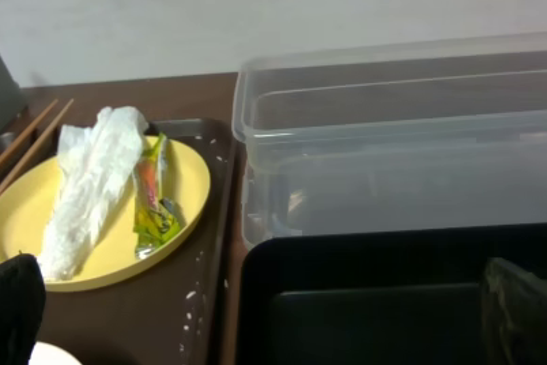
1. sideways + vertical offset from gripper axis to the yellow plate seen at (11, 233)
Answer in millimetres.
To line the gripper up with the yellow plate seen at (11, 233) in its own frame, it should move 199 mm to the left and 151 mm down.
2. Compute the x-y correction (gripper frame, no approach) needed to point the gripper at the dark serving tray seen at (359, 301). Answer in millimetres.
Shift 66 mm to the right and 141 mm down.
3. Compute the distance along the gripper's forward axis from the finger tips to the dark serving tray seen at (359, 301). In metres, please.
The dark serving tray seen at (359, 301): 0.139 m.
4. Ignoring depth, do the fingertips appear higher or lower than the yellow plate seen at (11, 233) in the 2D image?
In the 2D image, the fingertips appear lower than the yellow plate seen at (11, 233).
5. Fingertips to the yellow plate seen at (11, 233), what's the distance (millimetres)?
About 332 mm straight-line.
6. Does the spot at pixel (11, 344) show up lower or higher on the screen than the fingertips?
In the camera image, the spot at pixel (11, 344) appears lower than the fingertips.
